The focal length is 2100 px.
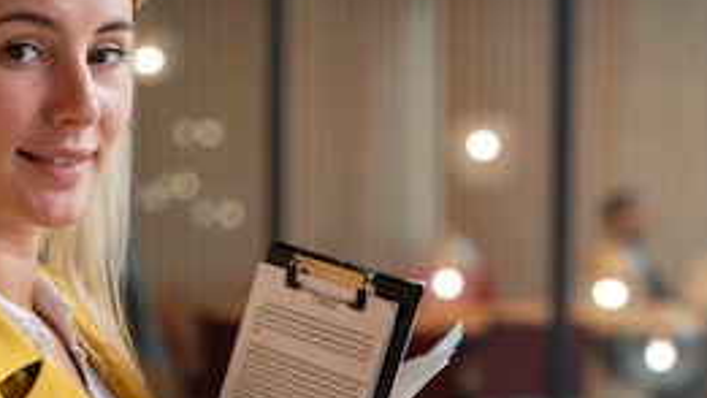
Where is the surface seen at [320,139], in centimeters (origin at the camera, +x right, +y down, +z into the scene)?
(-11, -20, 704)

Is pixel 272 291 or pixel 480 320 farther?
pixel 480 320

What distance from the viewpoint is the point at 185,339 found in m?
6.85

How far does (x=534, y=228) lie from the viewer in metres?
7.15

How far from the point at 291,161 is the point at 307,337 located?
5234 mm

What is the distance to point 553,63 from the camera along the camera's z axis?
7.11 m

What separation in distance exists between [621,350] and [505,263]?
51 cm

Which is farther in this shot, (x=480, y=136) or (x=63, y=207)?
(x=480, y=136)

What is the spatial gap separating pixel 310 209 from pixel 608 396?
1.22 meters

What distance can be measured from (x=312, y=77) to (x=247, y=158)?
351mm

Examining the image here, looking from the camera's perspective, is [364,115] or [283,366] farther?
[364,115]

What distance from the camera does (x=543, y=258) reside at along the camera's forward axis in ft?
23.5

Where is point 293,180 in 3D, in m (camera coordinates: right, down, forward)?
(-0.20, -0.06, 7.03)

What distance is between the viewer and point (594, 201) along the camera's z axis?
719 cm

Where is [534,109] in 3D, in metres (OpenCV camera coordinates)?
(0.61, -0.30, 7.13)

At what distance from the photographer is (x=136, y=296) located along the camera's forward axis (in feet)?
22.7

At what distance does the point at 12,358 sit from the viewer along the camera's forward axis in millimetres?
1727

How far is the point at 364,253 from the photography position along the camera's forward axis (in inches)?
277

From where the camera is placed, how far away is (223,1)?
22.8 feet

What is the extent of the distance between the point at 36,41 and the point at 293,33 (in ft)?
17.3

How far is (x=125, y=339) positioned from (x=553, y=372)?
5094 millimetres
